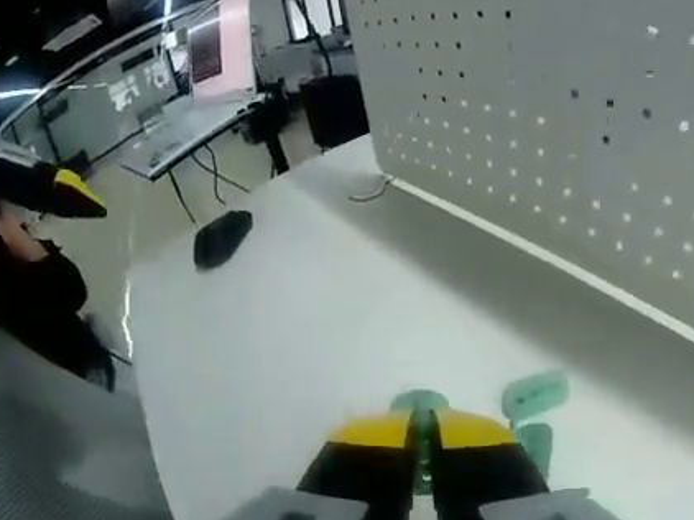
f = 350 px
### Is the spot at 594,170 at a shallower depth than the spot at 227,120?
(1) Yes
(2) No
(1)

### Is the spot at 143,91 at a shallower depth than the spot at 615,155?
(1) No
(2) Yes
(1)

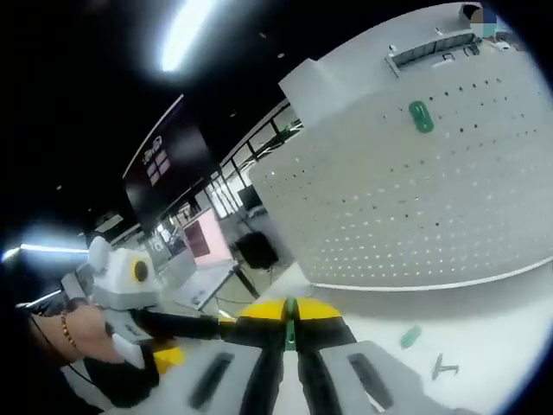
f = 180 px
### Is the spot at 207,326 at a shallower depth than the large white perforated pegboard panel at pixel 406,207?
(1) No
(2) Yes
(2)

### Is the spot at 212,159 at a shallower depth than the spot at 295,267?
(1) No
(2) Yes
(2)

